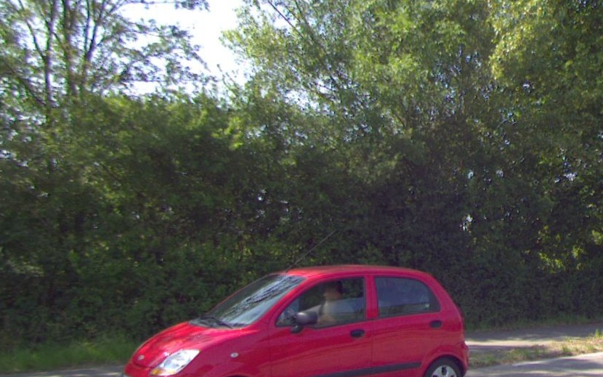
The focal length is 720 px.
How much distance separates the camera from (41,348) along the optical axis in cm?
1216

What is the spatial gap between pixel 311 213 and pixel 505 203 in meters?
4.75

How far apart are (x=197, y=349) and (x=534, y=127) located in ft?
45.7

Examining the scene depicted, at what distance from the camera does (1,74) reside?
1661 cm

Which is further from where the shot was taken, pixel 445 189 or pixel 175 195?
pixel 445 189

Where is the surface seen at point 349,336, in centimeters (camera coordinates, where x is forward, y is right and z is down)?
(695, 46, 138)

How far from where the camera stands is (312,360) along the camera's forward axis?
264 inches

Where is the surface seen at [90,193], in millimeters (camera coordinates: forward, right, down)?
(13754, -3636, 120)

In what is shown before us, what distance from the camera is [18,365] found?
11407 millimetres

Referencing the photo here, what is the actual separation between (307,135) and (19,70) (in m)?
6.11

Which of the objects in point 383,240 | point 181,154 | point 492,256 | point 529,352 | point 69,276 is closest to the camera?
point 529,352

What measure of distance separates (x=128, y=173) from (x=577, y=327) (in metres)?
10.4

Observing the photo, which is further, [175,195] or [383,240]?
[383,240]

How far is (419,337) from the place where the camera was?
727 centimetres

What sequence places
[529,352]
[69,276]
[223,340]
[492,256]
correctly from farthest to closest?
[492,256] > [69,276] > [529,352] > [223,340]

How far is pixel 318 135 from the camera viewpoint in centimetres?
1525

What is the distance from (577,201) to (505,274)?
14.7ft

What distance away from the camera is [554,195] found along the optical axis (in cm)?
1796

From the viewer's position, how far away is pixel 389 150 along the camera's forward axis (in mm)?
15796

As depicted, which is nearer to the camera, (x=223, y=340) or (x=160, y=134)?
(x=223, y=340)

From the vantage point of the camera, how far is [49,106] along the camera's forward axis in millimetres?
14317

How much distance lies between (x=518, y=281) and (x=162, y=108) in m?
8.73

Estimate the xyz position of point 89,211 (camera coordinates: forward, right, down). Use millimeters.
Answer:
(13716, -3642, 418)
